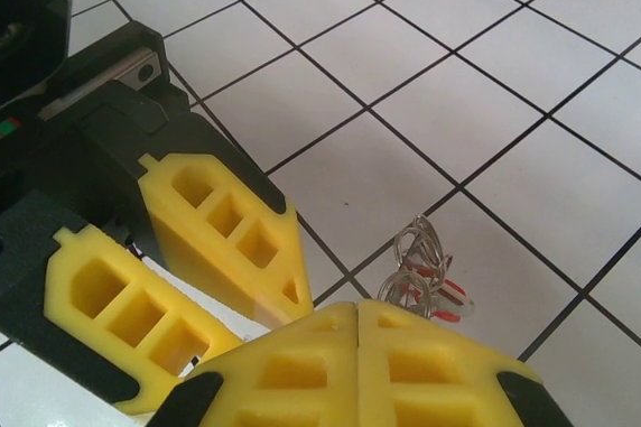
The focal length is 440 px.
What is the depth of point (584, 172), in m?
0.312
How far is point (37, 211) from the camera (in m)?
0.100
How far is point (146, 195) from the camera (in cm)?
11.3
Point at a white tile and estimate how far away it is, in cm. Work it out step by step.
Location: (561, 194)
Opposite edges: (513, 148), (623, 244)
Apparent span = sqrt((623 - 513)^2 + (244 - 148)^2) = 146 px
True span ≈ 9.4 cm
Depth = focal length * true span / apparent span = 440 * 9.4 / 146 = 28.3 cm
